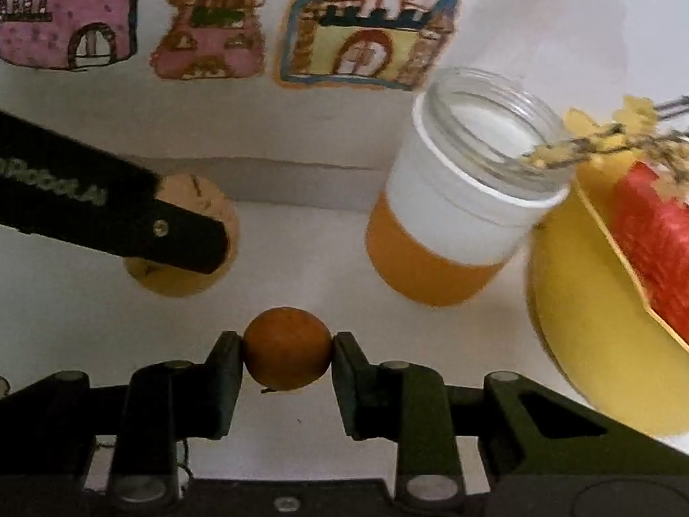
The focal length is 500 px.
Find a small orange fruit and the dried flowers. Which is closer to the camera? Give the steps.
Small orange fruit: pixel (286, 349), depth ≈ 13.6 cm
Dried flowers: pixel (635, 139), depth ≈ 17.1 cm
Depths: 13.6 < 17.1
Closer: small orange fruit
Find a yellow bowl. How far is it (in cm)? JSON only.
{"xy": [608, 366], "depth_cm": 20.6}
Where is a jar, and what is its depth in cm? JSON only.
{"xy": [465, 193], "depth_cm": 20.5}
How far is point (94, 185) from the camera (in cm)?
9.1
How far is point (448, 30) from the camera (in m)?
0.22
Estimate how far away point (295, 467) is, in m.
0.19
